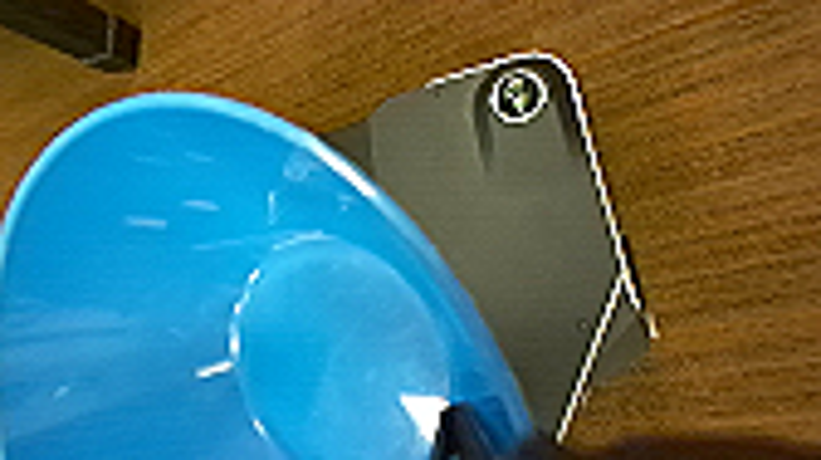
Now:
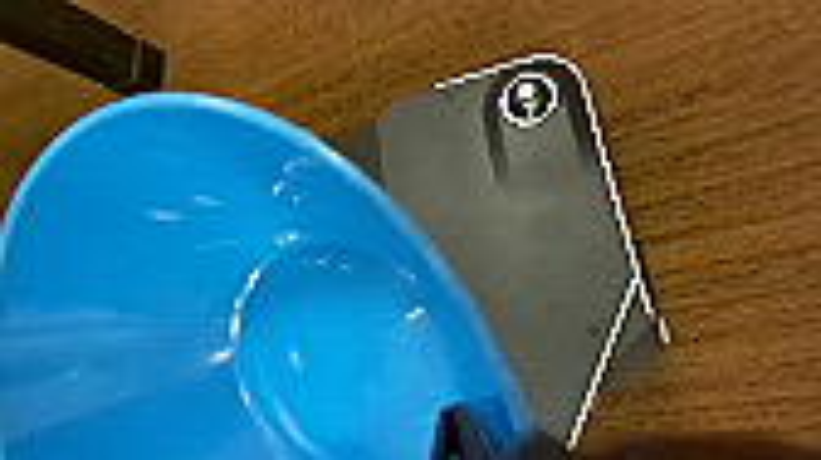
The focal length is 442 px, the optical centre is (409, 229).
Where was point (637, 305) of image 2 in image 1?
[623, 296]
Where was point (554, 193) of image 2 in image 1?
[543, 189]
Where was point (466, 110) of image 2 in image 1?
[457, 105]
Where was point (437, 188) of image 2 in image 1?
[427, 184]
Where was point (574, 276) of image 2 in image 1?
[562, 272]
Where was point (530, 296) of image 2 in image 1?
[519, 291]
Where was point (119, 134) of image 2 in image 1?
moved
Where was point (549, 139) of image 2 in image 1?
[539, 136]
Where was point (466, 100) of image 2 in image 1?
[457, 95]
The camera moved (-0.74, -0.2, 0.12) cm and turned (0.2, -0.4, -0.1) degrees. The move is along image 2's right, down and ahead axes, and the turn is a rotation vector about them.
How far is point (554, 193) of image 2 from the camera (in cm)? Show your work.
Same point in image 1: (543, 189)
Lens distortion: small
Without the rotation = (543, 189) rotated by (-0.2, 0.4, 0.1) degrees = (546, 191)
Disparity in x = 546 - 554 = -8 px, too small to triangulate
Estimated depth ≈ 43.3 cm
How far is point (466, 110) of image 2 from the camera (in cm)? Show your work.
Same point in image 1: (457, 105)
Lens distortion: small
Without the rotation = (457, 105) rotated by (-0.2, 0.4, 0.1) degrees = (460, 107)
Disparity in x = 460 - 466 = -6 px, too small to triangulate
Estimated depth ≈ 49.1 cm
